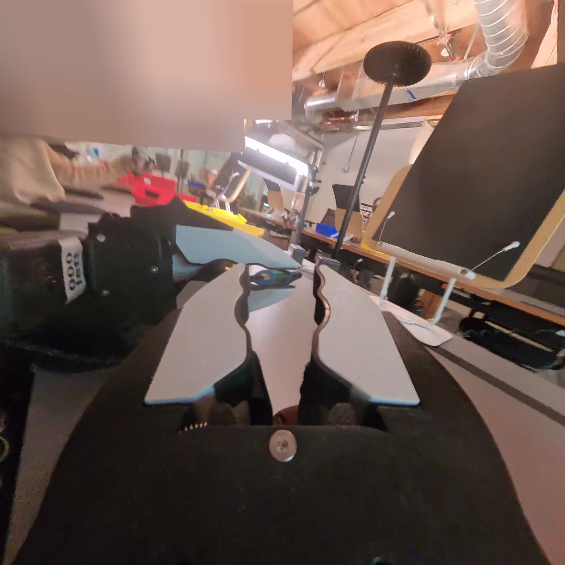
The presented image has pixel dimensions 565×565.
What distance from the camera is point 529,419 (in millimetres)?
339

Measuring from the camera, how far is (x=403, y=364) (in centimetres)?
7.2

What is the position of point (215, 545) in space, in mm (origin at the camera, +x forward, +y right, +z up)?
(38, -11, -42)

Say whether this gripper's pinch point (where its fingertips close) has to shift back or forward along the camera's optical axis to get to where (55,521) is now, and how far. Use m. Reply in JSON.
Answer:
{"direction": "back", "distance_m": 0.102}

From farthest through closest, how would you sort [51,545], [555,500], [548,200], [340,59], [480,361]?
[340,59]
[480,361]
[548,200]
[555,500]
[51,545]

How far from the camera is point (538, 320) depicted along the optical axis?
128.5 cm

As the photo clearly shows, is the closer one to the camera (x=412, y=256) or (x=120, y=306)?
(x=120, y=306)

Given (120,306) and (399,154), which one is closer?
(120,306)

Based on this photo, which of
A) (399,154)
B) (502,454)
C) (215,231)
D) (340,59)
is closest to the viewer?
(215,231)

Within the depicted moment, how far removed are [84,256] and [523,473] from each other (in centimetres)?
45.2

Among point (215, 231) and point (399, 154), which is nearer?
point (215, 231)

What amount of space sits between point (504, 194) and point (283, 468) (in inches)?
24.90

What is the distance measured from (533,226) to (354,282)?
2.464 meters

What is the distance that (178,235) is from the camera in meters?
0.171

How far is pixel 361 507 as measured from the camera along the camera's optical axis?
0.137 feet

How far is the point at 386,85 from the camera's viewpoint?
1.521 metres

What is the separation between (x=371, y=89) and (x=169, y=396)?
4437mm

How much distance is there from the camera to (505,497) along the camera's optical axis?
46 millimetres

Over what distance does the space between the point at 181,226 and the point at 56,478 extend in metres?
0.148

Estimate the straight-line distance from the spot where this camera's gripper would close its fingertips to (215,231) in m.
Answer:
0.062

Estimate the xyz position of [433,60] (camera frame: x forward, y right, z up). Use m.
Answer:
(3.207, 2.040, 3.000)

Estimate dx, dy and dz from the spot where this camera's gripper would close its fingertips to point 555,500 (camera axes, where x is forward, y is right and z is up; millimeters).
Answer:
(80, 259, -215)

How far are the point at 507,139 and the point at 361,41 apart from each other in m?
4.037

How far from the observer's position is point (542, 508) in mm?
214

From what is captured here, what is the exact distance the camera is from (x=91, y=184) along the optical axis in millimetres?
947

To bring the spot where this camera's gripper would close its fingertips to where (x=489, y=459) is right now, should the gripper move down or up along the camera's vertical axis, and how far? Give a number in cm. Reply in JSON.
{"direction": "down", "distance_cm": 4.7}

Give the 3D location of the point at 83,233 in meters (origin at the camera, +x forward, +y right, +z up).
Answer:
(0.175, -0.147, 0.036)
